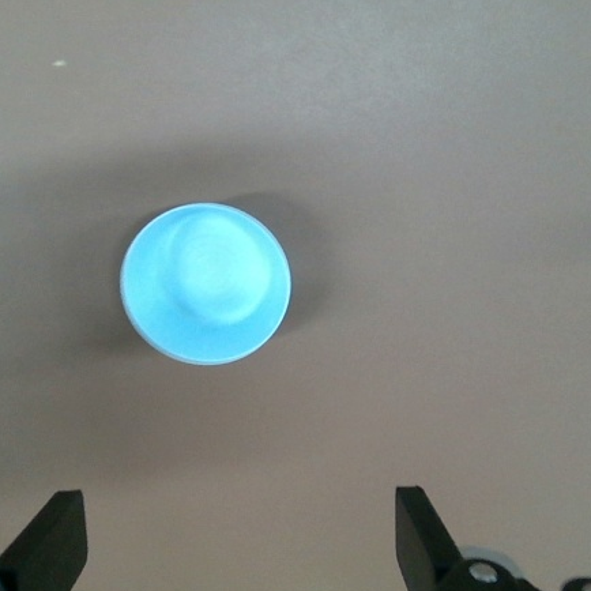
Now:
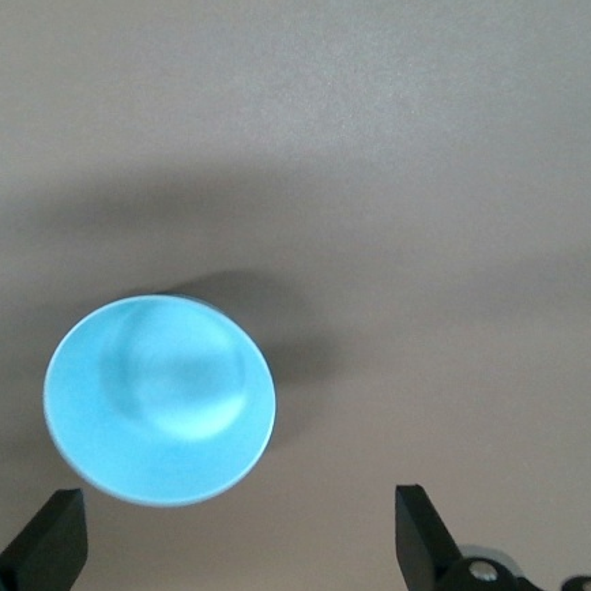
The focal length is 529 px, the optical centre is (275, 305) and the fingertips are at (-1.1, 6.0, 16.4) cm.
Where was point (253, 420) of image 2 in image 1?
[271, 305]
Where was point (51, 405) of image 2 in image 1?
[126, 285]
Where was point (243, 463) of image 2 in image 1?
[263, 332]
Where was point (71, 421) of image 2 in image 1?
[137, 301]
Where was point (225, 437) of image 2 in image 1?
[247, 320]
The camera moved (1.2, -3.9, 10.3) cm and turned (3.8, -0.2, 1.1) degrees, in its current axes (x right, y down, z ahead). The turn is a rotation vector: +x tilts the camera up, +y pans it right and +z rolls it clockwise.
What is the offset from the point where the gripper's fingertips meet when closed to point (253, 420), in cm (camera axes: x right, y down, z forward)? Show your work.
In image 1: (271, 305)
Lens distortion: small
Without the rotation = (271, 305) rotated by (-3.8, 0.2, -1.1) degrees = (273, 340)
Parallax in y = 340 - 420 = -80 px
Pixels from centre = 340 - 305 = 35 px
Depth = (focal length * move down - pixels from centre * move ahead) / parallax = (529 * (-3.9) - 35 * 10.3) / (-80) = (-2063.1 - 360.5) / (-80) = -2423.6 / (-80) = 30.3 cm
Right of the camera = (x - centre x) * depth / focal length = (253 - 275) * 30.3 / 529 = -1.3 cm
Down from the camera = (y - centre y) * depth / focal length = (420 - 305) * 30.3 / 529 = 6.6 cm
Offset = (right, down, depth) - fingertips = (-1.3, 6.6, 30.3) - (-1.1, 6.0, 16.4) = (-0.2, 0.6, 13.9) cm
Would the fingertips close on that exact spot? no
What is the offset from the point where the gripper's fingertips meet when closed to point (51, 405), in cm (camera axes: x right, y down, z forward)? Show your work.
In image 1: (126, 285)
Lens distortion: small
Without the rotation = (126, 285) rotated by (-3.8, 0.2, -1.1) degrees = (128, 323)
Parallax in y = 323 - 405 = -82 px
Pixels from centre = 323 - 305 = 18 px
Depth = (focal length * move down - pixels from centre * move ahead) / parallax = (529 * (-3.9) - 18 * 10.3) / (-82) = (-2063.1 - 185.4) / (-82) = -2248.5 / (-82) = 27.4 cm
Right of the camera = (x - centre x) * depth / focal length = (51 - 275) * 27.4 / 529 = -11.6 cm
Down from the camera = (y - centre y) * depth / focal length = (405 - 305) * 27.4 / 529 = 5.2 cm
Offset = (right, down, depth) - fingertips = (-11.6, 5.2, 27.4) - (-1.1, 6.0, 16.4) = (-10.5, -0.8, 11.0) cm
Would the fingertips close on that exact spot? no
